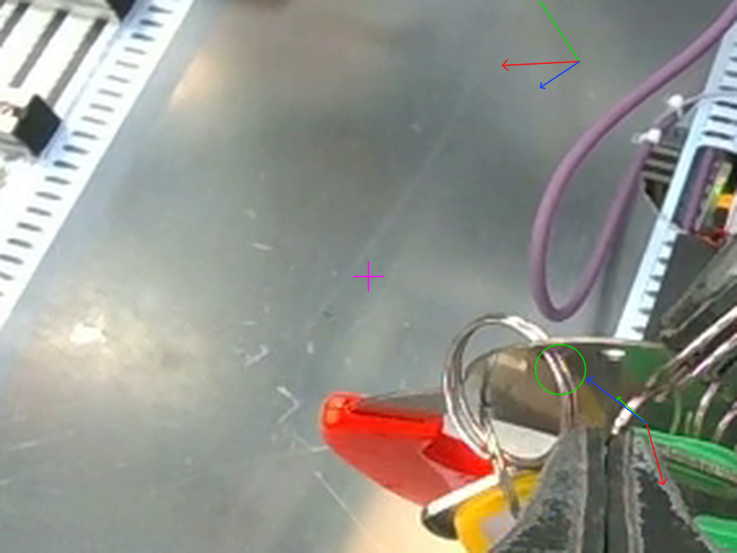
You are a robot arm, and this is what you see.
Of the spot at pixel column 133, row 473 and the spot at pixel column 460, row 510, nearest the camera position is the spot at pixel column 460, row 510.
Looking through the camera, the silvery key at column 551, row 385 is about 15.8 centimeters away.
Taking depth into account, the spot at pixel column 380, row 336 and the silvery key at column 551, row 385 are 46.7 centimeters apart.
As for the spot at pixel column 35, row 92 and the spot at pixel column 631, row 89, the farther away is the spot at pixel column 35, row 92.
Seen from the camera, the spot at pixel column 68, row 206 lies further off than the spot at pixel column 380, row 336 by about 9.7 centimeters.
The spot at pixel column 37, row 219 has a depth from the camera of 72.2 centimeters.
